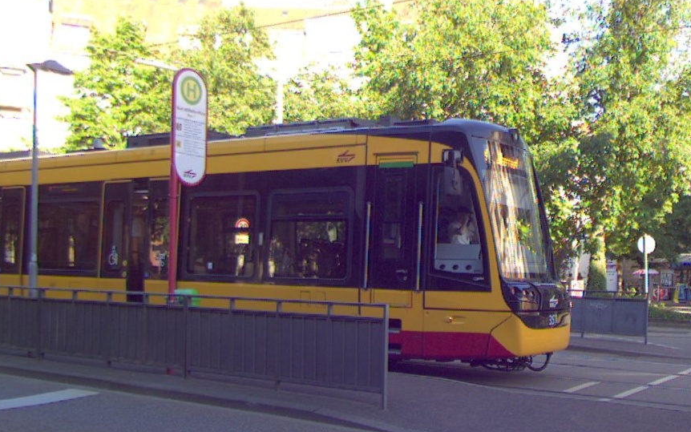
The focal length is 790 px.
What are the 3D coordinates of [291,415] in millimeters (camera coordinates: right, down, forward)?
(-505, 1812, 7430)

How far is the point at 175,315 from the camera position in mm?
9541

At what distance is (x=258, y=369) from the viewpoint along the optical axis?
8694 mm

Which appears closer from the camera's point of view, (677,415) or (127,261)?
(677,415)

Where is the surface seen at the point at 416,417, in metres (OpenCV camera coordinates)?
(0.67, 1.81, 7.24)

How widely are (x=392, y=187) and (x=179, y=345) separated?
12.2 ft

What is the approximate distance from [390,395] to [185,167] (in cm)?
396

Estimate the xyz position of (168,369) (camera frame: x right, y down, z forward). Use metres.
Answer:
(-2.08, 1.75, 9.50)

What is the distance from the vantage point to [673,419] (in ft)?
22.8

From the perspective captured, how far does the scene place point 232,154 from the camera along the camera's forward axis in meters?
12.1

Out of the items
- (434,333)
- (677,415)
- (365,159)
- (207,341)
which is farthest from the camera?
(365,159)

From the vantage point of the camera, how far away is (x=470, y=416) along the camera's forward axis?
23.5 feet

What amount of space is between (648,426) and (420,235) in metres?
4.27

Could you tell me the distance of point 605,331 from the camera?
52.2ft

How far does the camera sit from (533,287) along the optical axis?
9.95m

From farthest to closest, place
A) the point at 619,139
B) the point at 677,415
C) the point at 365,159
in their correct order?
1. the point at 619,139
2. the point at 365,159
3. the point at 677,415

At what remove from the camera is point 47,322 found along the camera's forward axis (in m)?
11.0

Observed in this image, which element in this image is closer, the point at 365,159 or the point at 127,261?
the point at 365,159

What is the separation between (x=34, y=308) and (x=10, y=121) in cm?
4847

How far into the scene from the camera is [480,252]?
9868mm

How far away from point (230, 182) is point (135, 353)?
3.20m

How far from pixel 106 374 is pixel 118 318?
912 mm
